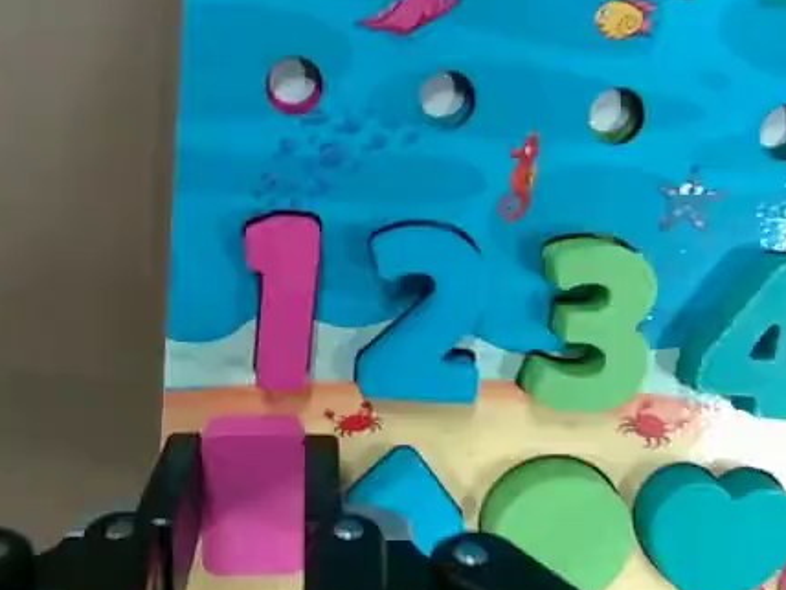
To get to the teal heart, must the green circle move right or left in the picture?
right
Looking at this image, is the teal heart placed to the right or the left of the toy board @ [524, 203]?
right
width of the teal heart more than 7cm?
no
On the screen, which way vertically is the toy board @ [524, 203] from the green circle? Up or down?
up
Which is it in the photo: is the toy board @ [524, 203] up or down from the teal heart?
up
